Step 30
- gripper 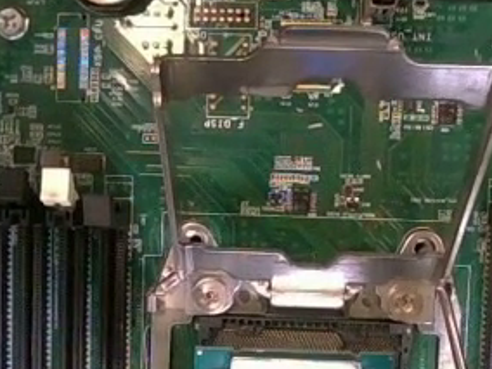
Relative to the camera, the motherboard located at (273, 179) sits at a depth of 17 cm.
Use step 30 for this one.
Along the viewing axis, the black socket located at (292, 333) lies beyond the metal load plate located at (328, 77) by 4 cm.
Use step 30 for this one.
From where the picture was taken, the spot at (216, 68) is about 12 cm away.
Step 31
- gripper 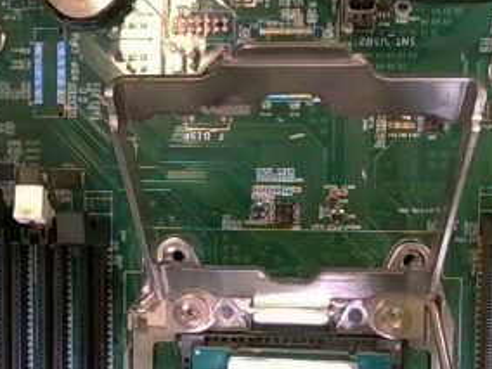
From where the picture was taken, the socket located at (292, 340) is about 16 cm away.
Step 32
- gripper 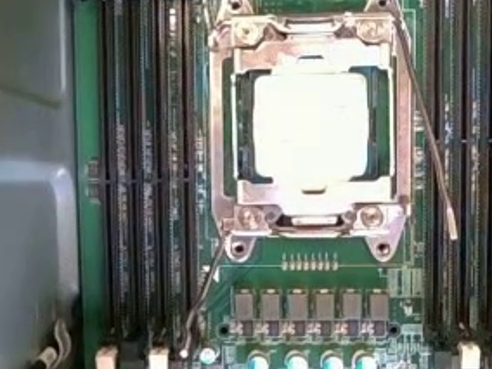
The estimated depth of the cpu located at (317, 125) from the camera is 26 cm.
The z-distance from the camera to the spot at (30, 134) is 23 cm.
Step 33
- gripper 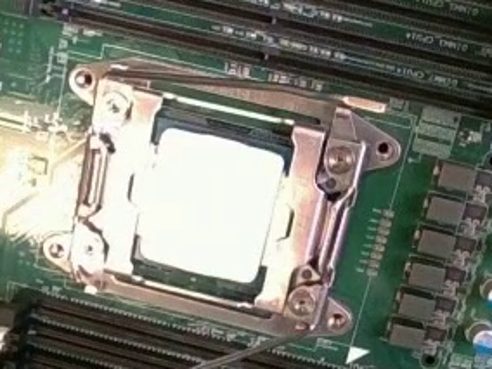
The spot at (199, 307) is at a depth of 22 cm.
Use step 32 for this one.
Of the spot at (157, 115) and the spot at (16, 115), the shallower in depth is the spot at (16, 115).
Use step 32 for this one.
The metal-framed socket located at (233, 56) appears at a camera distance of 26 cm.
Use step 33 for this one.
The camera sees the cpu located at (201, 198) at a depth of 21 cm.
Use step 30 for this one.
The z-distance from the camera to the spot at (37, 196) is 16 cm.
